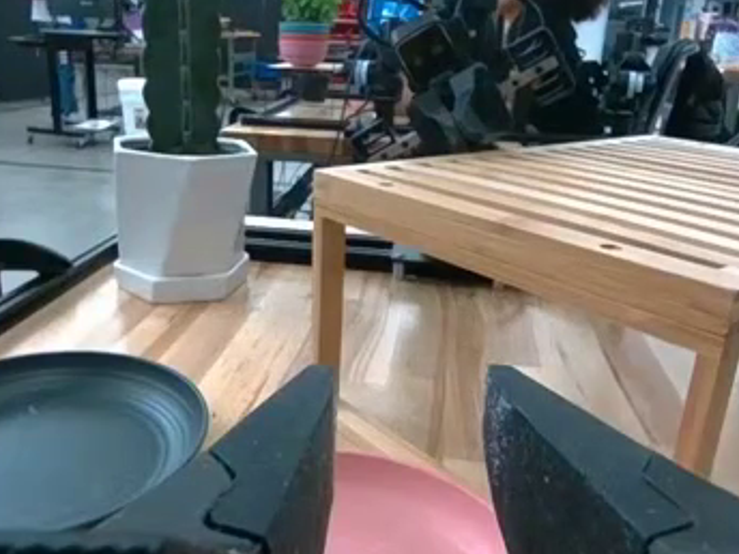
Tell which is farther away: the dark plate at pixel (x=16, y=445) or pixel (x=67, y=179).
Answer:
pixel (x=67, y=179)
